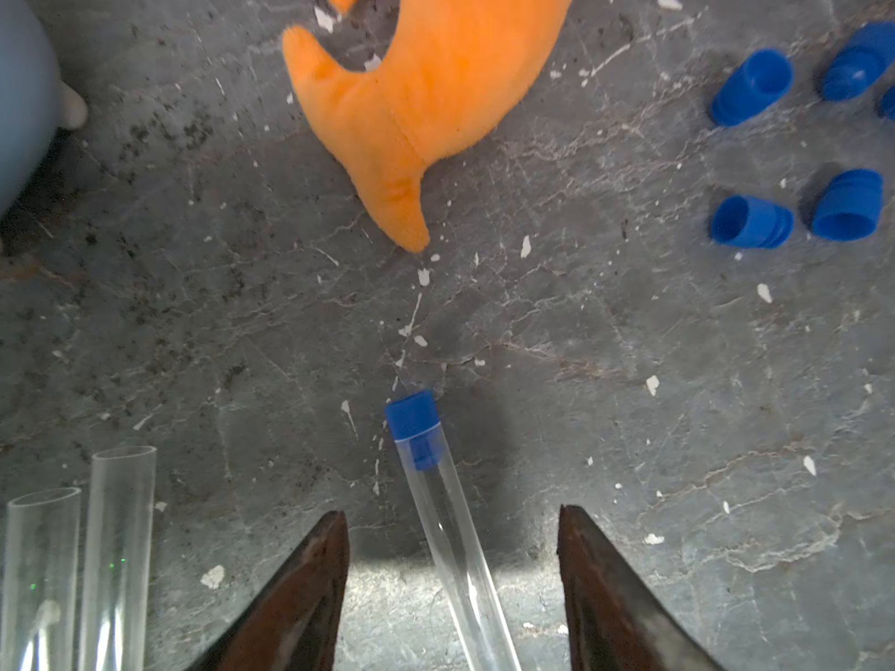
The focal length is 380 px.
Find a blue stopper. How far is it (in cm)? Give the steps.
Location: (762, 80)
Opposite edges: (734, 72), (767, 106)
Size in the image = sqrt((767 - 734)^2 + (106 - 72)^2) = 47 px
True size ≈ 1.5 cm
Distance = focal length * true size / size in the image = 380 * 1.5 / 47 = 12.1 cm
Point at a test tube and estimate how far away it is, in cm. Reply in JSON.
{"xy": [413, 412], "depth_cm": 11.4}
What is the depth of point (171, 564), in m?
0.122
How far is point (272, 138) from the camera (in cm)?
13.2
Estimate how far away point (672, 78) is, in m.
0.138
